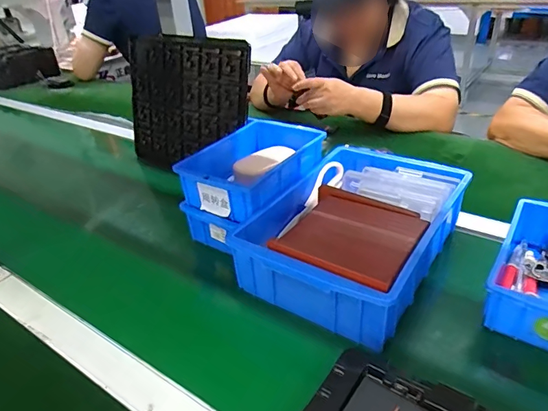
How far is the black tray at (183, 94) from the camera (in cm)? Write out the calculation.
Opposite edges: (169, 34), (169, 170)
Physical size ≈ 25.5 cm
Size in the image = 170 - 34 = 136 px
Focal length ≈ 420 px
Distance from the camera = focal length × physical size / size in the image = 420 × 25.5 / 136 = 78.8 cm
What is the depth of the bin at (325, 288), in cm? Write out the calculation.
Opposite edges: (388, 153), (312, 323)
Physical size ≈ 24.6 cm
Size in the image = √((388 - 312)² + (323 - 153)²) = 186 px
Distance from the camera = focal length × physical size / size in the image = 420 × 24.6 / 186 = 55.5 cm
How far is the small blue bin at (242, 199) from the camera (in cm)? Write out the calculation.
Opposite edges: (190, 205), (317, 129)
Physical size ≈ 21.8 cm
Size in the image = √((317 - 190)² + (205 - 129)²) = 148 px
Distance from the camera = focal length × physical size / size in the image = 420 × 21.8 / 148 = 61.9 cm
